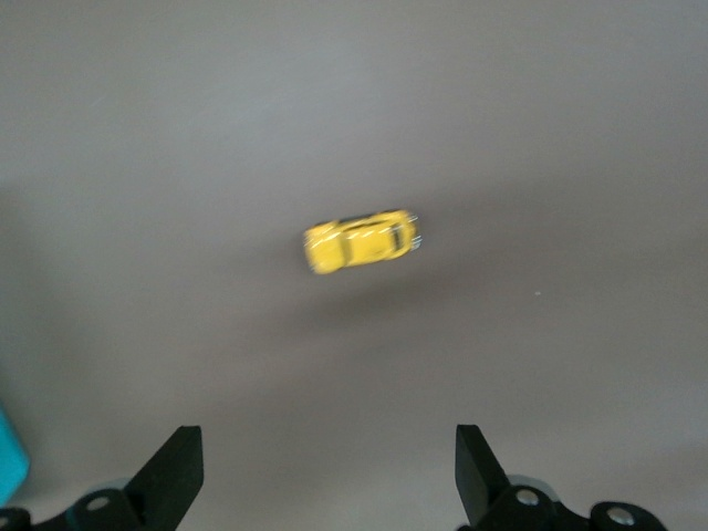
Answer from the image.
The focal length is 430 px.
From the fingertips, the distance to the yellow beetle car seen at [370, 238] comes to 26 cm.
